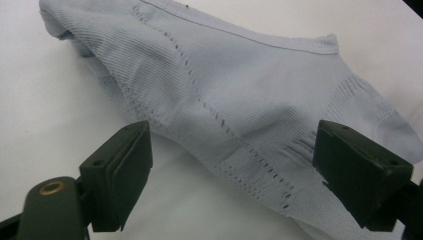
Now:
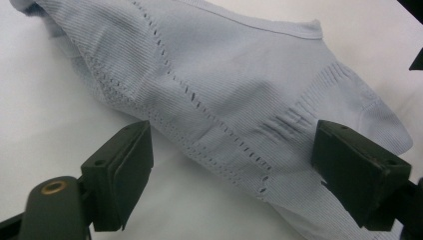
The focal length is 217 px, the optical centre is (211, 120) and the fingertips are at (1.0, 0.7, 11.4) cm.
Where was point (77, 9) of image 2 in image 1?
[116, 44]
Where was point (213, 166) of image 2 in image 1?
[238, 183]
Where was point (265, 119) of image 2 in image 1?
[290, 142]
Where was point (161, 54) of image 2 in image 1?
[192, 83]
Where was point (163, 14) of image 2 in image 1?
[192, 43]
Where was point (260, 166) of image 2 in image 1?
[284, 185]
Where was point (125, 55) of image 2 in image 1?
[158, 84]
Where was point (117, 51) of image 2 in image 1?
[151, 81]
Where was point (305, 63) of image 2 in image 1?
[324, 80]
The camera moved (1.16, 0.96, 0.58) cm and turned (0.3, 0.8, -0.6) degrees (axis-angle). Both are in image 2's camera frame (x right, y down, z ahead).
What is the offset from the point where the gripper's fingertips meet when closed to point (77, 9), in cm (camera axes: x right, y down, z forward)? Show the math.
Same point in image 1: (116, 44)
Lens distortion: small
Corrected for the turn = (116, 44) rotated by (-0.3, -0.8, 0.6) degrees = (113, 44)
Shift in x = 113 - 77 = 36 px
Pixels from centre = 113 - 211 = -98 px
Depth = (focal length · move right - pixels from centre · move ahead) / shift = (217 · 1.16 - (-98) · 0.58) / 36 = (251.72 - (-56.84)) / 36 = 308.56 / 36 = 8.6 cm
Right of the camera = (x - centre x) · depth / focal length = (77 - 211) · 8.6 / 217 = -5.3 cm
Down from the camera = (y - centre y) · depth / focal length = (9 - 120) · 8.6 / 217 = -4.4 cm
Offset = (right, down, depth) - fingertips = (-5.3, -4.4, 8.6) - (1.0, 0.7, 11.4) = (-6.3, -5.1, -2.8) cm
Between the fingers? no
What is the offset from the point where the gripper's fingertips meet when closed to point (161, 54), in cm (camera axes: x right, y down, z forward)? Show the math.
Same point in image 1: (192, 83)
Lens distortion: small
Corrected for the turn = (192, 83) rotated by (-0.3, -0.8, 0.6) degrees = (189, 84)
Shift in y = 84 - 54 = 30 px
Pixels from centre = 84 - 120 = -36 px
Depth = (focal length · move down - pixels from centre · move ahead) / shift = (217 · 0.96 - (-36) · 0.58) / 30 = (208.32 - (-20.88)) / 30 = 229.2 / 30 = 7.6 cm
Right of the camera = (x - centre x) · depth / focal length = (161 - 211) · 7.6 / 217 = -1.8 cm
Down from the camera = (y - centre y) · depth / focal length = (54 - 120) · 7.6 / 217 = -2.3 cm
Offset = (right, down, depth) - fingertips = (-1.8, -2.3, 7.6) - (1.0, 0.7, 11.4) = (-2.8, -3.0, -3.8) cm
Between the fingers? no
